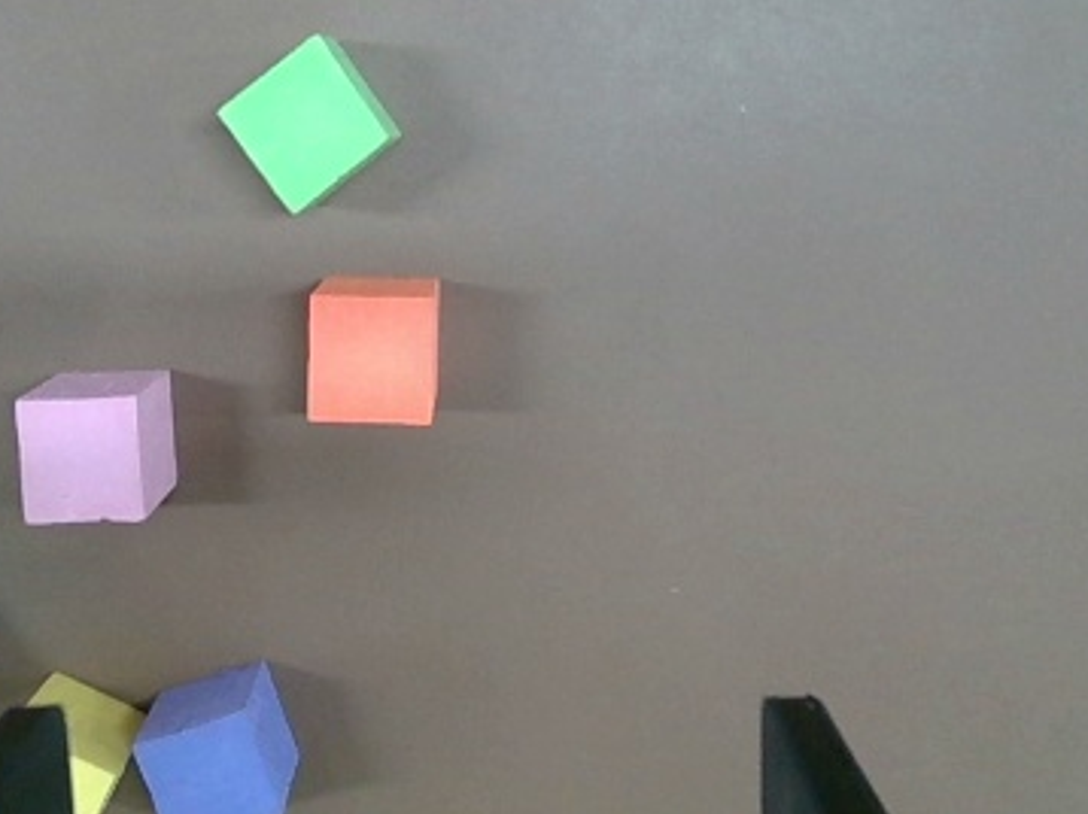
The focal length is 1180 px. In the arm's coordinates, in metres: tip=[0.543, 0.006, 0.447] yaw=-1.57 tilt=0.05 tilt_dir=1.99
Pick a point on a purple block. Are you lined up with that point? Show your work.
Purple block: pixel (95, 432)
Going straight down, the gripper lands at: (504, 284)
Gap right in the image ≈ -0.196 m
Gap up in the image ≈ -0.062 m
Image right, in the arm's axes = (cos(yaw), sin(yaw)) = (cos(-1.57), sin(-1.57)) = (0.001, -1.000)
Image up, in the arm's axes = (-sin(yaw), cos(yaw)) = (1.000, 0.001)
Move = gap right × image right + gap up × image up = -0.196 × (0.001, -1.000) + (-0.062) × (1.000, 0.001) = (-0.062, 0.196) m
New position = tip + move = (0.543, 0.006) + (-0.062, 0.196) = (0.481, 0.202) m
Length of the move = √((-0.062)² + 0.196²) = 0.206 m
Lined up (within 0.02 m)? 0.206 ≥ 0.02, so no
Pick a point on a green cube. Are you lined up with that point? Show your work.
Green cube: pixel (311, 123)
Going straight down, the gripper lands at: (504, 284)
Gap right in the image ≈ -0.086 m
Gap up in the image ≈ 0.085 m
Image right, in the arm's axes = (cos(yaw), sin(yaw)) = (cos(-1.57), sin(-1.57)) = (0.001, -1.000)
Image up, in the arm's axes = (-sin(yaw), cos(yaw)) = (1.000, 0.001)
Move = gap right × image right + gap up × image up = -0.086 × (0.001, -1.000) + 0.085 × (1.000, 0.001) = (0.085, 0.086) m
New position = tip + move = (0.543, 0.006) + (0.085, 0.086) = (0.628, 0.092) m
Length of the move = √(0.085² + 0.086²) = 0.121 m
Lined up (within 0.02 m)? 0.121 ≥ 0.02, so no
